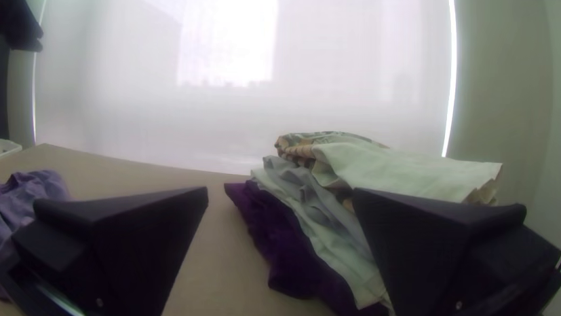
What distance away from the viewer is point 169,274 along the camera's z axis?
0.242 ft

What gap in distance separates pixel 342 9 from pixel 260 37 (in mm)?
262

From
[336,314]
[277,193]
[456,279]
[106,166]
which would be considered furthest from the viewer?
[106,166]

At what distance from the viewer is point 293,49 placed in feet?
1.976

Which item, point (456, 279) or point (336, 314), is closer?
point (456, 279)

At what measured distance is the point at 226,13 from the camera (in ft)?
1.878

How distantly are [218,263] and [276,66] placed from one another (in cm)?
52.7

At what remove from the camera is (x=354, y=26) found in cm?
57.9

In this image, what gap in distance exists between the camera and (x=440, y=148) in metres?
0.678

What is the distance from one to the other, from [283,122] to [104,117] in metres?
0.647

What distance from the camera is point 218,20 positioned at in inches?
22.75

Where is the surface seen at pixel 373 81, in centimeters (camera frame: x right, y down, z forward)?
(27.6, -22.0, 62.4)

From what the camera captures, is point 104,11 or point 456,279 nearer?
point 456,279

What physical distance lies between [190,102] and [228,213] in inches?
15.82

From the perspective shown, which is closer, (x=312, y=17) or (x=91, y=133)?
(x=312, y=17)

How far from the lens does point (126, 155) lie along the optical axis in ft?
2.277

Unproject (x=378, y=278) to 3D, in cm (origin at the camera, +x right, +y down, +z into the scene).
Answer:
(8.2, 10.4, 16.7)

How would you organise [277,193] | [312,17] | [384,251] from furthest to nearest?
[312,17]
[277,193]
[384,251]

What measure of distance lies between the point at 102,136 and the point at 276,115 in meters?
0.649

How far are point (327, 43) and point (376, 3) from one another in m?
0.222

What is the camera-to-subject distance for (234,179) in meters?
0.535

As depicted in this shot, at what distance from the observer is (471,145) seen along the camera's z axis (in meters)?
0.573

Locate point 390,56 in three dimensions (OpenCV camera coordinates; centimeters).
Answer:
(33.5, -29.9, 60.1)
